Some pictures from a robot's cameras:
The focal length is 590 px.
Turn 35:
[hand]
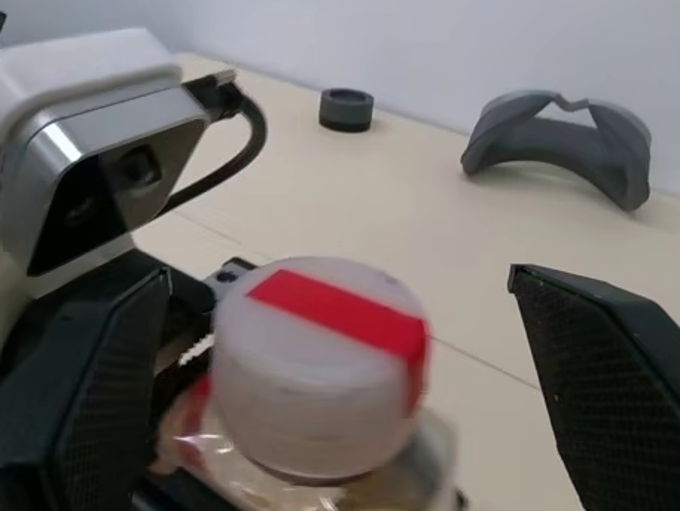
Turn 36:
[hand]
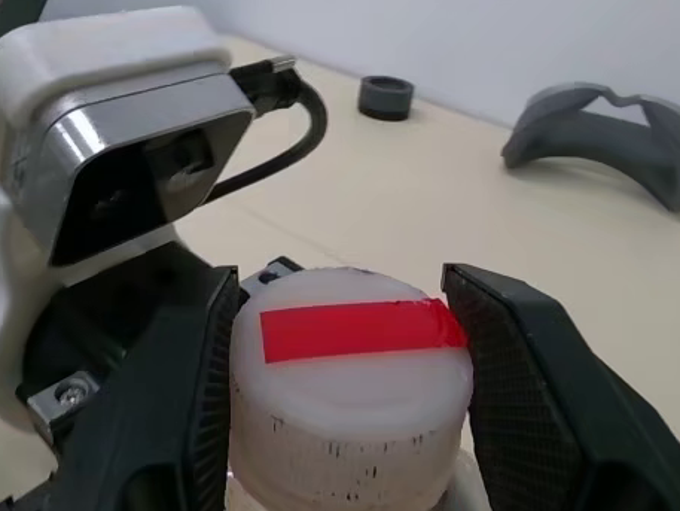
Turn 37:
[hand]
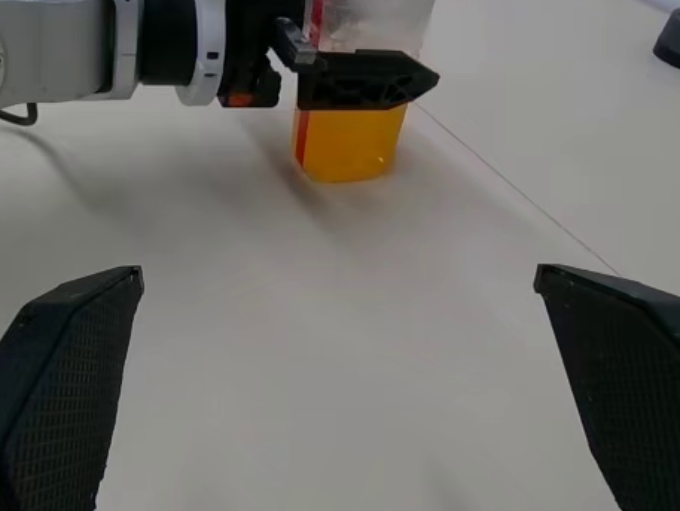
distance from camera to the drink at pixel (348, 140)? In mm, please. 326 millimeters
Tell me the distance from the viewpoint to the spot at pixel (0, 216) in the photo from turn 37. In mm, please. 285 millimeters
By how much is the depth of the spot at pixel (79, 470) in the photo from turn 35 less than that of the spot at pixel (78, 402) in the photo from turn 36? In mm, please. 70 millimeters
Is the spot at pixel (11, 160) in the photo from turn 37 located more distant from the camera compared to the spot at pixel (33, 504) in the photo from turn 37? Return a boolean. True
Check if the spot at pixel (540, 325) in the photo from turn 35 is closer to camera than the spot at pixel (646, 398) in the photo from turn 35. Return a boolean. False
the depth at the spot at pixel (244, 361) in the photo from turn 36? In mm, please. 89 millimeters
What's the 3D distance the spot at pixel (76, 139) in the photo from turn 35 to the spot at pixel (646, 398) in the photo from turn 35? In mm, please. 98 millimeters
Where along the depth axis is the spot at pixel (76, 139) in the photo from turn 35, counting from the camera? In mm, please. 105 millimeters
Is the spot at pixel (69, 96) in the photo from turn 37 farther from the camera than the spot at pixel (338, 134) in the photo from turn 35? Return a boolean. False
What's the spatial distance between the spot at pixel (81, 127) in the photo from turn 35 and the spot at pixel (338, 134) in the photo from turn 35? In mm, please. 589 millimeters
